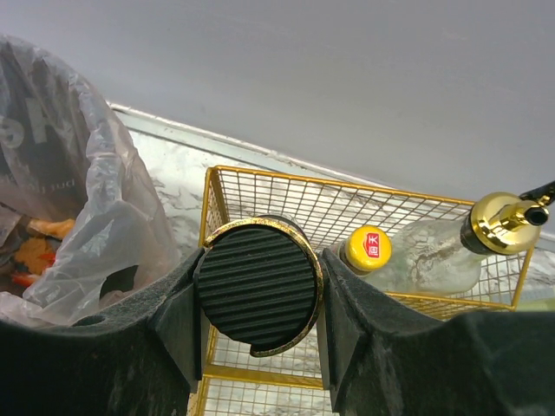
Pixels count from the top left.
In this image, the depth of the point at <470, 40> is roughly 26.5 cm.
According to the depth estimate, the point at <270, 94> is 39.8 cm from the camera.
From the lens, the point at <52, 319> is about 18.2 cm away.
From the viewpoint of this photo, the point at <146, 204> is 25.7 cm away.
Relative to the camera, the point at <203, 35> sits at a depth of 34.3 cm.
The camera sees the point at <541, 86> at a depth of 28.6 cm.
